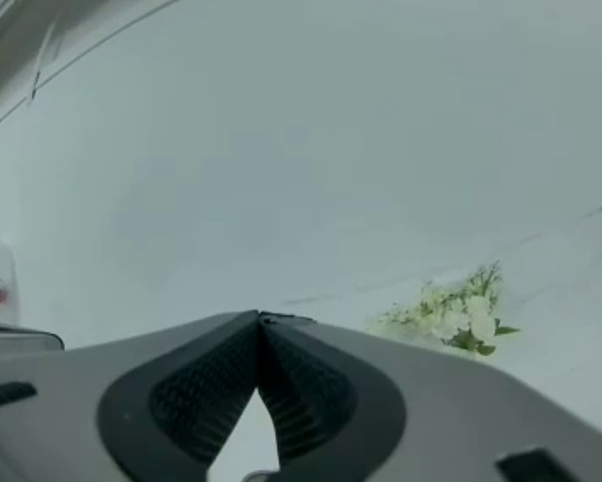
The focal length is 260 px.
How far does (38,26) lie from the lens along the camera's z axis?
0.88 m

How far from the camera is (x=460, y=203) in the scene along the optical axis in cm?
49.6

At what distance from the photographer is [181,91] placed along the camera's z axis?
62.5cm

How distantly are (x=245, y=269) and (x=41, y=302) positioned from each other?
82.9cm

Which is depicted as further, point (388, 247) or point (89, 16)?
point (89, 16)

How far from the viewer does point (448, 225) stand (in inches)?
19.62

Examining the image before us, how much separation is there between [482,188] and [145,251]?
2.638 ft

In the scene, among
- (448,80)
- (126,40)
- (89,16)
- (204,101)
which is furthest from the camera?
(89,16)

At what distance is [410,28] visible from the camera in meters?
0.53

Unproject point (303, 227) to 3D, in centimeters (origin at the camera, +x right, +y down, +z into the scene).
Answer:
(0.6, -2.8, 54.4)

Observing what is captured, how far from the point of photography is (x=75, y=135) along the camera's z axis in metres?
0.69

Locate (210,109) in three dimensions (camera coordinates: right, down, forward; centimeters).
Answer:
(-24.4, -35.2, 60.3)

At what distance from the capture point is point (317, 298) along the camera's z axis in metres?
0.53

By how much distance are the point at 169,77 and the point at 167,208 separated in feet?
1.46

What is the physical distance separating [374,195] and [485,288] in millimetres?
266

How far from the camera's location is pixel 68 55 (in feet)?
2.52

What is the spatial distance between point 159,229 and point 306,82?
539mm

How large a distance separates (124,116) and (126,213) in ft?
1.14

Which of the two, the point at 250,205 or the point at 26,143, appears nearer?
the point at 250,205

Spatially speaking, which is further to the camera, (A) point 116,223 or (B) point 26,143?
(B) point 26,143

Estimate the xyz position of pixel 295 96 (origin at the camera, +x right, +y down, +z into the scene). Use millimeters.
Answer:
(-6, -354, 568)

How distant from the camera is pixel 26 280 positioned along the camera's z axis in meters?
0.69

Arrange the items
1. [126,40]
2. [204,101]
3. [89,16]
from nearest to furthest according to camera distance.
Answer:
[204,101] < [126,40] < [89,16]
